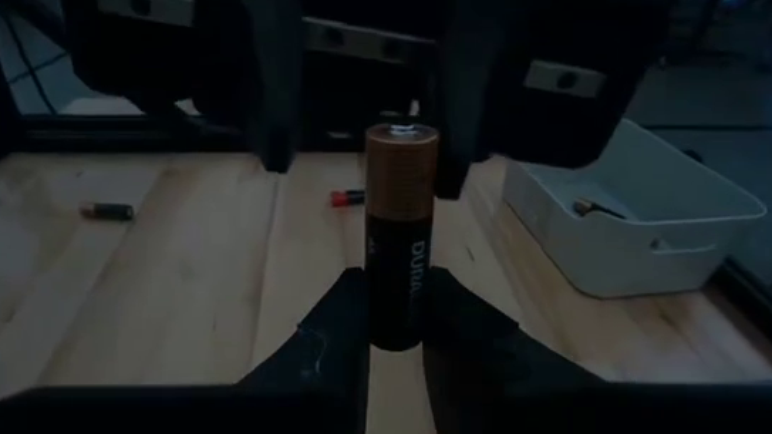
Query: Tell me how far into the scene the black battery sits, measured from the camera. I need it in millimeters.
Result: 91
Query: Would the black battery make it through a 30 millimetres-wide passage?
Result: Yes
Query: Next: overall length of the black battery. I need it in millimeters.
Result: 46
